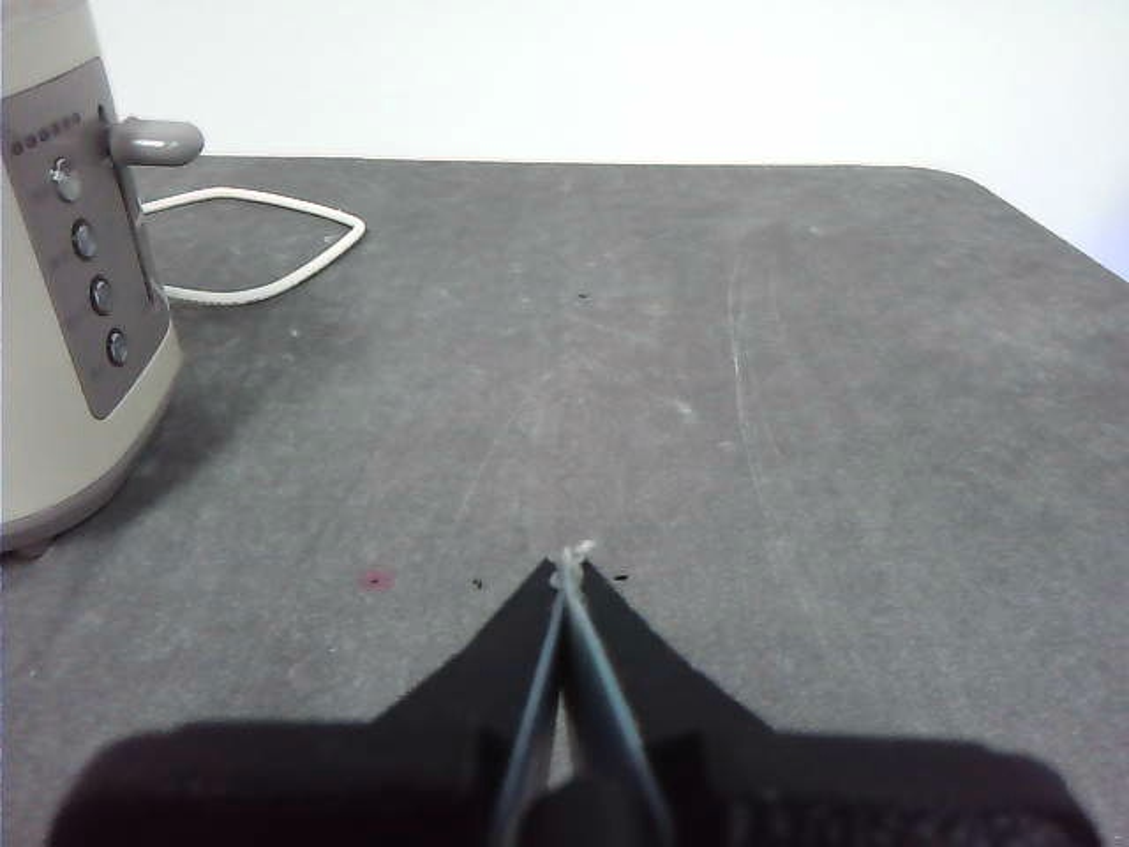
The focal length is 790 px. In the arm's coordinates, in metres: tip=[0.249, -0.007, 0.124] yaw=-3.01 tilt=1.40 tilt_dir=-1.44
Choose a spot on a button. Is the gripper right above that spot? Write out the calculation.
Button: at (83, 240)
Where the gripper would land: below the picture
Error right in the picture ≈ -0.170 m
Error up in the picture ≈ 0.165 m
Picture right, in the arm's axes = (cos(yaw), sin(yaw)) = (cos(-3.01), sin(-3.01)) = (-0.991, -0.131)
Picture up, in the arm's axes = (-sin(yaw), cos(yaw)) = (0.131, -0.991)
Move = error right · picture right + error up · picture up = -0.170 · (-0.991, -0.131) + 0.165 · (0.131, -0.991) = (0.190, -0.141) m
Target = tip + move = (0.249, -0.007) + (0.190, -0.141) = (0.439, -0.148) m
Distance to move = √(0.190² + (-0.141)²) = 0.237 m
Lined up (within 0.02 m)? 0.237 ≥ 0.02, so no
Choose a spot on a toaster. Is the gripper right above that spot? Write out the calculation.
Toaster: at (69, 299)
Where the gripper would land: below the picture
Error right in the picture ≈ -0.169 m
Error up in the picture ≈ 0.147 m
Picture right, in the arm's axes = (cos(yaw), sin(yaw)) = (cos(-3.01), sin(-3.01)) = (-0.991, -0.131)
Picture up, in the arm's axes = (-sin(yaw), cos(yaw)) = (0.131, -0.991)
Move = error right · picture right + error up · picture up = -0.169 · (-0.991, -0.131) + 0.147 · (0.131, -0.991) = (0.187, -0.124) m
Target = tip + move = (0.249, -0.007) + (0.187, -0.124) = (0.436, -0.131) m
Distance to move = √(0.187² + (-0.124)²) = 0.224 m
Lined up (within 0.02 m)? 0.224 ≥ 0.02, so no
